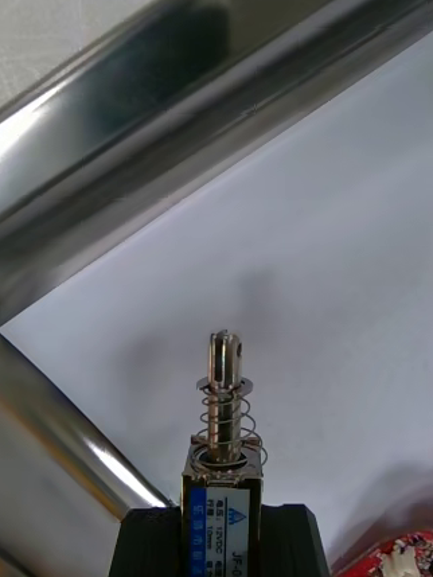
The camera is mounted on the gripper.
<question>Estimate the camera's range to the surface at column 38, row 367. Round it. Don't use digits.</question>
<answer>twelve centimetres</answer>
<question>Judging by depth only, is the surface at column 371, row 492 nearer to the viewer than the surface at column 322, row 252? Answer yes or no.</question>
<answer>no</answer>
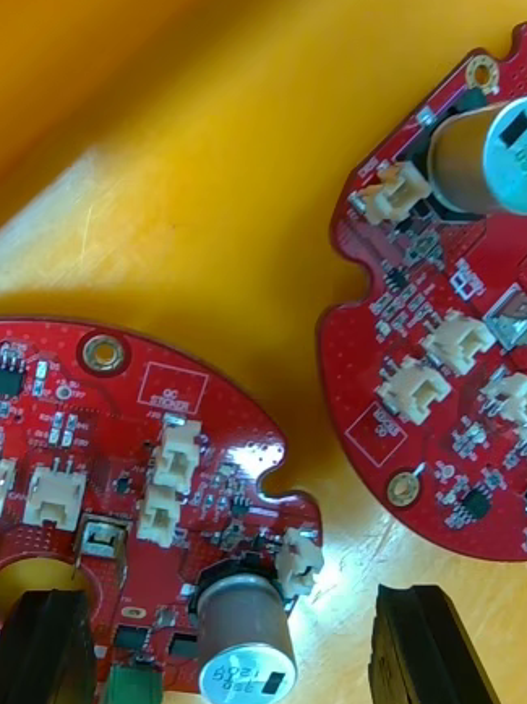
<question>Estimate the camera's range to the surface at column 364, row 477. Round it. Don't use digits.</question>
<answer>eleven centimetres</answer>
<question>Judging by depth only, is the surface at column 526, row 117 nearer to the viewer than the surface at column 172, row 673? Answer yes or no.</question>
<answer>yes</answer>
